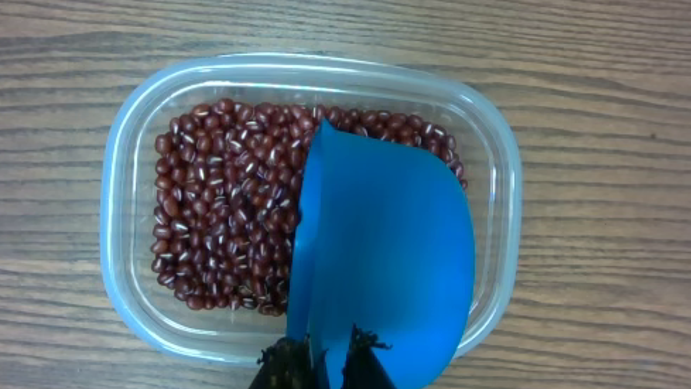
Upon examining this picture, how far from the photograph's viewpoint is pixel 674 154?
271mm

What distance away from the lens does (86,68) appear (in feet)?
0.75

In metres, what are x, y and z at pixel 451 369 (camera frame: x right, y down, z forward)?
(0.060, 0.099, 0.260)

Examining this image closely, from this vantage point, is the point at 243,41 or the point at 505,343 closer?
the point at 243,41

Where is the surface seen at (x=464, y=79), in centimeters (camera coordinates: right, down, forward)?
(6.5, -6.3, 25.4)

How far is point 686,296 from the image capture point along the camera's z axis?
0.28 meters

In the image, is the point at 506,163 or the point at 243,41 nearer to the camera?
the point at 506,163

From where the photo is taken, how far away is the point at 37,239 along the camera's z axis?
0.23 m

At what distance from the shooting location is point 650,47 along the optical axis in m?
0.27

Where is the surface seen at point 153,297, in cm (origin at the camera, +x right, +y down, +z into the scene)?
(-7.7, 4.1, 18.0)

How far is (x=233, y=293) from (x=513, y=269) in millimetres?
117

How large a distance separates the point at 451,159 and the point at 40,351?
229mm

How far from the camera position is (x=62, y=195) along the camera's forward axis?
0.23 m

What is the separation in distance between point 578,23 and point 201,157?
0.722 ft

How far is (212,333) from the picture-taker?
18.0 cm

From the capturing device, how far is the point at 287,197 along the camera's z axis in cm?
19.2

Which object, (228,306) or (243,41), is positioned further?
(243,41)

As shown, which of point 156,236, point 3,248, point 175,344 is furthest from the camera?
point 3,248

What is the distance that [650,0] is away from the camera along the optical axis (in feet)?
0.87

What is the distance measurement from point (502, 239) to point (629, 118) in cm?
14.5

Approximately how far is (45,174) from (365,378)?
0.22m

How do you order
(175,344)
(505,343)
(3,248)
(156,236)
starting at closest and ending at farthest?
(175,344)
(156,236)
(3,248)
(505,343)

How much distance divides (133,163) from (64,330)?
122 mm
